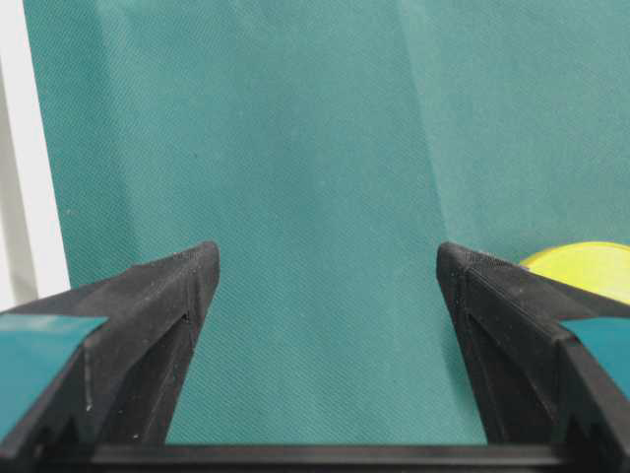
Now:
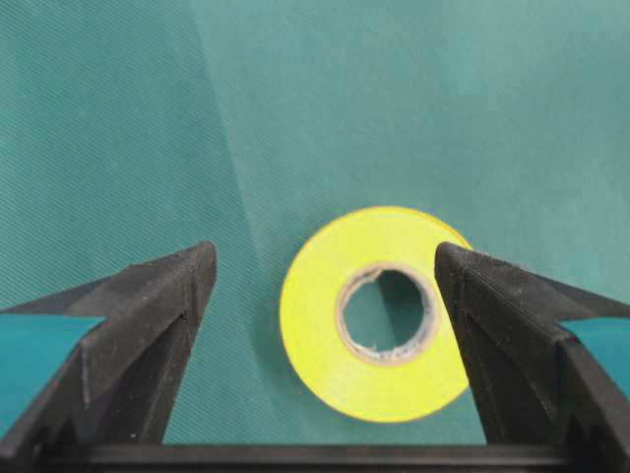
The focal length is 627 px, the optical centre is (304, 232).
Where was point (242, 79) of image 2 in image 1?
[450, 107]
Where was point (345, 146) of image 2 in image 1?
[549, 178]
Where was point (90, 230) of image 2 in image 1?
[295, 245]
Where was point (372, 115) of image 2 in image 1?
[578, 149]
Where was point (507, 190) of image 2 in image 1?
out of view
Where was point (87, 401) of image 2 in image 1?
on the gripper
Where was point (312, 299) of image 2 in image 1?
hidden
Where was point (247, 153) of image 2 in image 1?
[452, 179]
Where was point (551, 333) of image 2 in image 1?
on the gripper
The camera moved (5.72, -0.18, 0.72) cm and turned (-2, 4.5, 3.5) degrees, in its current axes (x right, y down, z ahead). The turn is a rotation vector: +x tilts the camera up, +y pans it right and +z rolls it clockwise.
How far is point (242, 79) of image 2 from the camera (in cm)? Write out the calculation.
Match in image 1: (450, 107)
Lens distortion: small
Corrected for the turn = (450, 107) rotated by (2, -4.5, -3.5) degrees = (391, 79)
Parallax in x = 391 − 242 = 149 px
Pixels from centre = 391 − 304 = 87 px
Depth = (focal length × move right − pixels from centre × move ahead) ÷ parallax = (627 × 5.72 − 87 × 0.72) ÷ 149 = (3586.44 − 62.64) ÷ 149 = 3523.8 ÷ 149 = 23.6 cm
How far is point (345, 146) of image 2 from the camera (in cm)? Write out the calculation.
Match in image 1: (549, 178)
Lens distortion: small
Corrected for the turn = (549, 178) rotated by (2, -4.5, -3.5) degrees = (490, 145)
Parallax in x = 490 − 345 = 145 px
Pixels from centre = 490 − 304 = 186 px
Depth = (focal length × move right − pixels from centre × move ahead) ÷ parallax = (627 × 5.72 − 186 × 0.72) ÷ 145 = (3586.44 − 133.92) ÷ 145 = 3452.52 ÷ 145 = 23.8 cm
